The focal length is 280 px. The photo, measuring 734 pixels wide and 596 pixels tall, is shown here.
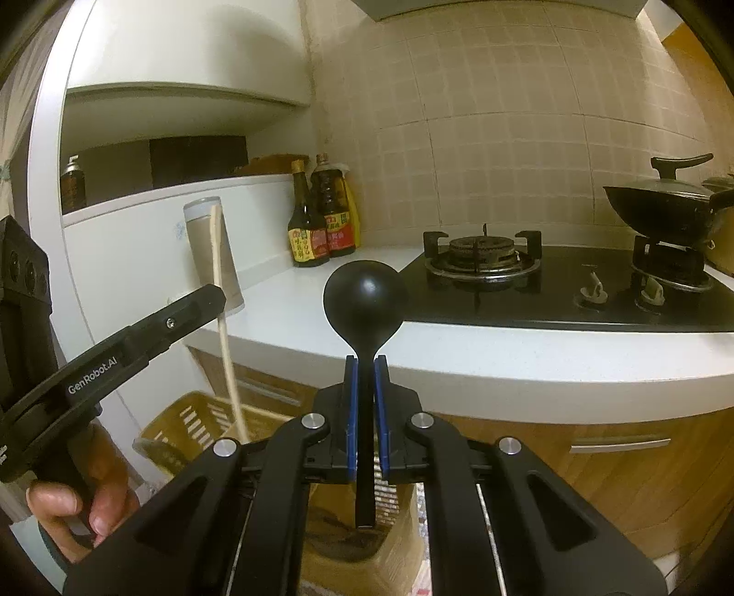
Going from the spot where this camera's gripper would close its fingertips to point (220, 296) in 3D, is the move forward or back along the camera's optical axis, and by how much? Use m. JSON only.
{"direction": "forward", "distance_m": 0.020}

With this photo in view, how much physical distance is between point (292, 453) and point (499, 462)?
0.06 m

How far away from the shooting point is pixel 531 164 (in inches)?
22.49

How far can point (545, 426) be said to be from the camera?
0.20m

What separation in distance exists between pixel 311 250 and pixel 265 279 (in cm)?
13.1

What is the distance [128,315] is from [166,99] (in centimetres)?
49.1

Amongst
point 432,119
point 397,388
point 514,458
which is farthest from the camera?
point 432,119

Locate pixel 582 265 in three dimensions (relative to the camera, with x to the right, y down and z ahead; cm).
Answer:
(39.1, -5.9, 39.7)

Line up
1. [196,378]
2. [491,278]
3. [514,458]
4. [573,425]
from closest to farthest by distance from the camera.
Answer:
1. [514,458]
2. [573,425]
3. [491,278]
4. [196,378]

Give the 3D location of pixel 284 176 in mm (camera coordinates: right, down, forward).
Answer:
(-222, -328, 687)

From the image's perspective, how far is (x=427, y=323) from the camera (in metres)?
0.31

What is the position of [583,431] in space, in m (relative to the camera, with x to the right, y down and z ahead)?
(0.207, 0.128, 0.185)

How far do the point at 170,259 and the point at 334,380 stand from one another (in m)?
0.40

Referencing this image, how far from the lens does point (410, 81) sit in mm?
615

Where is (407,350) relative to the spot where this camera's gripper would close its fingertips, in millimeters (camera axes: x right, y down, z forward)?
(38, 14, 137)

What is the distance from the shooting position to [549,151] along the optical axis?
1.748 feet

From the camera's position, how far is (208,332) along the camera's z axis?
1.294 feet

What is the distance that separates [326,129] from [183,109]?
45.9 cm

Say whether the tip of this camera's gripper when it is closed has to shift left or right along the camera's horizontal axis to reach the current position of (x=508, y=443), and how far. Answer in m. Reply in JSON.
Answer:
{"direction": "right", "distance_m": 0.040}

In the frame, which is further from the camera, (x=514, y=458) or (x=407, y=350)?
(x=407, y=350)

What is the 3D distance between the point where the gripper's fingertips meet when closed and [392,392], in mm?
35

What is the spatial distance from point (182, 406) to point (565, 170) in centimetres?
85.1

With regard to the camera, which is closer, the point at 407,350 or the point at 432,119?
the point at 407,350

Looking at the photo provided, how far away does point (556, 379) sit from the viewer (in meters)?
0.18

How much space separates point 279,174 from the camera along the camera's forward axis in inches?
26.57

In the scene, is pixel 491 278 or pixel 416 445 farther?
pixel 491 278

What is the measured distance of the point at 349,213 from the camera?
762mm
